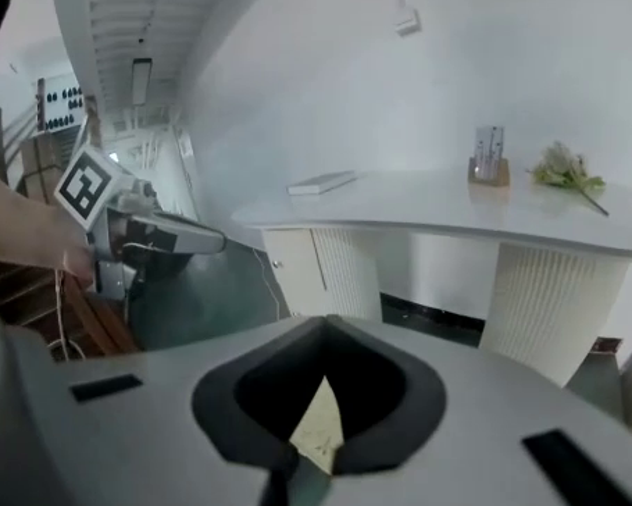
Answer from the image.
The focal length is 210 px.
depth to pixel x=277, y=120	114.5 cm
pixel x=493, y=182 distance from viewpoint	38.5 cm
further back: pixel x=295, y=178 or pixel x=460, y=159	Pixel x=295, y=178
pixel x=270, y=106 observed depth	113.3 cm
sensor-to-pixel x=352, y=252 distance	66.1 cm
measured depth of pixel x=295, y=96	96.3 cm
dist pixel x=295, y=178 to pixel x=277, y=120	40.0 cm
